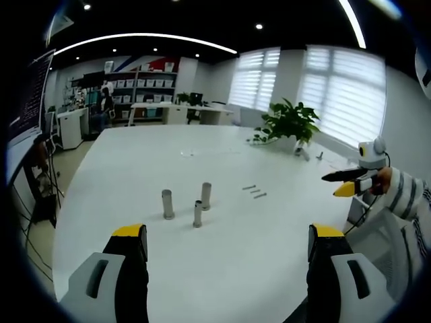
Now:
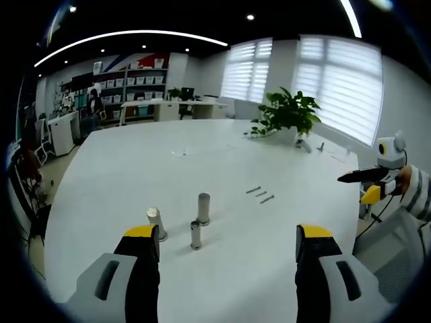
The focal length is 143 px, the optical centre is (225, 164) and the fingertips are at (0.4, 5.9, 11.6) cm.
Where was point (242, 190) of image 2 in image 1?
[239, 186]
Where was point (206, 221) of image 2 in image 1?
[206, 206]
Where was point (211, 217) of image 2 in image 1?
[211, 203]
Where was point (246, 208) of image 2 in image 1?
[241, 201]
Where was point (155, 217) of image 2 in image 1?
[167, 197]
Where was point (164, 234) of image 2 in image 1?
[172, 214]
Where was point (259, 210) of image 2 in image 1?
[252, 204]
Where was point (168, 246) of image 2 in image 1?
[173, 224]
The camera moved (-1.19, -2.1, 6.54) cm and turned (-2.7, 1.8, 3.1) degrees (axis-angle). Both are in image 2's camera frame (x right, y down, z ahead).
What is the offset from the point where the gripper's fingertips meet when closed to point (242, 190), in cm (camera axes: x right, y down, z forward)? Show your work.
Same point in image 1: (239, 186)
Lens distortion: too large to triangulate
Depth by eye ~ 36.6 cm
Right of the camera = (x - centre x) * depth / focal length = (242 - 225) * 36.6 / 143 = 4.4 cm
Down from the camera = (y - centre y) * depth / focal length = (190 - 164) * 36.6 / 143 = 6.7 cm
From the fingertips = (right, down, depth) - fingertips = (4.4, 6.7, 36.6) - (0.4, 5.9, 11.6) = (4.0, 0.8, 25.0) cm
Between the fingers? no
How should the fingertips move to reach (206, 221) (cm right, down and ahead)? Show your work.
Same point in image 1: (206, 206)
Lens distortion: too large to triangulate
Depth by eye ~ 24.9 cm
Right of the camera ~ -3.5 cm
Down from the camera ~ 10.4 cm
From the fingertips = (right, down, depth) - fingertips = (-3.5, 10.4, 24.9) - (0.4, 5.9, 11.6) = (-3.9, 4.5, 13.3) cm
Between the fingers? no
